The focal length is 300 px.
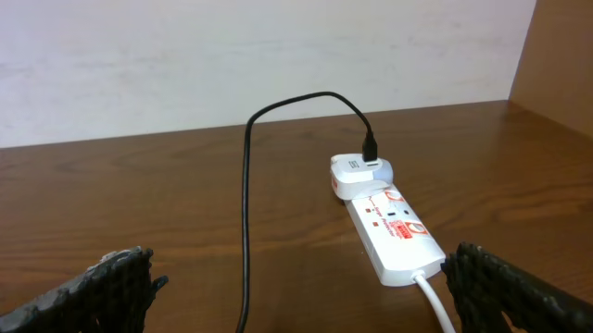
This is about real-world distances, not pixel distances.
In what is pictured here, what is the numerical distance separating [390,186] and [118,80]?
506 mm

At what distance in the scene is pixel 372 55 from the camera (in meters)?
0.584

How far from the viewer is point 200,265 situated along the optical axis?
30.6 centimetres

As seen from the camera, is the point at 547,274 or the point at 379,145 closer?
the point at 547,274

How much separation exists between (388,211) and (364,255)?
5.7 cm

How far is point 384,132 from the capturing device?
0.554 metres

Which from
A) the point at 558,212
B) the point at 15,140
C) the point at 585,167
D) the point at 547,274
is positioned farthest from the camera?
the point at 15,140

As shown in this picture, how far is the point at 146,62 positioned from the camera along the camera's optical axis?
0.536 meters

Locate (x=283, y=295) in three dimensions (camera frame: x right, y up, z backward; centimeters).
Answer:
(-1.0, -11.8, -27.2)

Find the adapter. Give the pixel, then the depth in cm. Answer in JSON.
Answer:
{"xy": [357, 176], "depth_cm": 33.7}

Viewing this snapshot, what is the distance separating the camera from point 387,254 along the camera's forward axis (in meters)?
0.279

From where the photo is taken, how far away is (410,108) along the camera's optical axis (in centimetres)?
64.8

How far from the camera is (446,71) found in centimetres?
62.0

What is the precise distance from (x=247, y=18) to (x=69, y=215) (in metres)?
0.410

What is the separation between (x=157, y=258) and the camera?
31.8 centimetres

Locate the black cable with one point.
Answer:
[246, 213]

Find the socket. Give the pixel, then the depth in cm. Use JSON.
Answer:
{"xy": [394, 231], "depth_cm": 30.2}

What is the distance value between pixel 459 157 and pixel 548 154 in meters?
0.140

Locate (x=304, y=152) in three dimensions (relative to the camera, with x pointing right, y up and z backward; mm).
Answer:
(18, 22, -497)

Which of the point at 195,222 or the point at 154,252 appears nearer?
the point at 154,252
